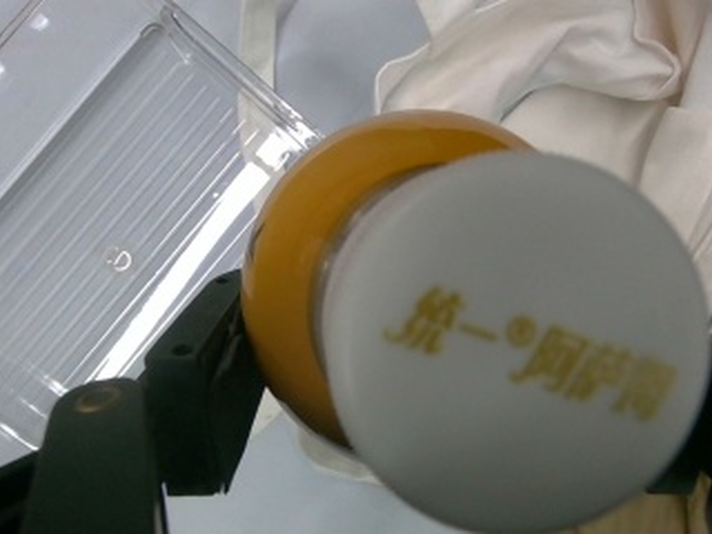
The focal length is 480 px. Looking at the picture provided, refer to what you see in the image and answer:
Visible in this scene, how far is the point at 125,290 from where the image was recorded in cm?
30.3

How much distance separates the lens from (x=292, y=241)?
0.077m

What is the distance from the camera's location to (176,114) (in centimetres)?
29.6

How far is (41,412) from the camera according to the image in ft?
1.005

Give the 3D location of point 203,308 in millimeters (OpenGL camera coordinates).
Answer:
(-27, -7, -86)

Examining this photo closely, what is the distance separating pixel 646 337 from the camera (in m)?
0.049

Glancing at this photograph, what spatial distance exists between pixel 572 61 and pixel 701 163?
0.302 ft

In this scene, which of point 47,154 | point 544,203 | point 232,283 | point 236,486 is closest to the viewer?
point 544,203

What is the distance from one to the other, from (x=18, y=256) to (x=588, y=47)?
0.353 m

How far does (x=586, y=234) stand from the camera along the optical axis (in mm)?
49

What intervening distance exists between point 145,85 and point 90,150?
0.052 meters

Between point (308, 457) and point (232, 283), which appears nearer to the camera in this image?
point (232, 283)

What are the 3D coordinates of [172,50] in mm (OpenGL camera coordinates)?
(-111, 131, -293)

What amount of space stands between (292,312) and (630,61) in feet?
0.931

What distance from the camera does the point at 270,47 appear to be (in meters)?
0.293

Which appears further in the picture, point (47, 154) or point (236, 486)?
point (236, 486)

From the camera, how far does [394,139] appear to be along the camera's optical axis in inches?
3.08

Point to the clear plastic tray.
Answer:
[70, 223]
